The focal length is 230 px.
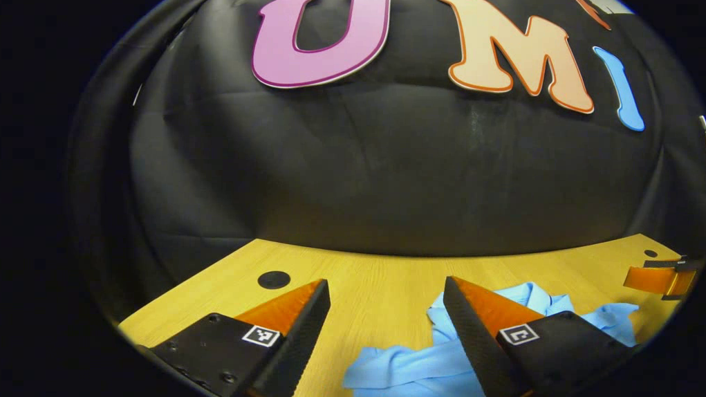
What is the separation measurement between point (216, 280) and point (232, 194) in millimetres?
193

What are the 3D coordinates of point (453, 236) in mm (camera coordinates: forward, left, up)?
(337, -165, -73)

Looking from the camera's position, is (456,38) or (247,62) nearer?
(456,38)

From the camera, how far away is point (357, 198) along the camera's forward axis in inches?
13.78

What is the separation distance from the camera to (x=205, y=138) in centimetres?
37.3

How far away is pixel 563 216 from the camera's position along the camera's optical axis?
28.0 centimetres

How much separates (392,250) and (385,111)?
259 mm

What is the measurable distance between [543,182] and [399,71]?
1.069 feet

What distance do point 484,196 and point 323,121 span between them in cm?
29.0

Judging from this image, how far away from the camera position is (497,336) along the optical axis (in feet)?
0.200

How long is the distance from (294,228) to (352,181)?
0.496ft

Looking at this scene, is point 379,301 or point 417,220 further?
point 417,220

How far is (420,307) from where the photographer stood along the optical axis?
233 millimetres

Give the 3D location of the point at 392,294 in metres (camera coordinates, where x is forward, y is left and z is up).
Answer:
(0.266, -0.048, -0.147)

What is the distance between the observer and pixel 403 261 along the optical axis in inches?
13.84

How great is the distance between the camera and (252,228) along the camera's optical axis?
1.365 ft

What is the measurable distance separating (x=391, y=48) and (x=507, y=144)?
257mm

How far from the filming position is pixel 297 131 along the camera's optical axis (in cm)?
33.7

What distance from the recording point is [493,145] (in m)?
0.282

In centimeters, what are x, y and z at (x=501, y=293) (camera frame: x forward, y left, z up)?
(21.9, -19.1, -14.8)
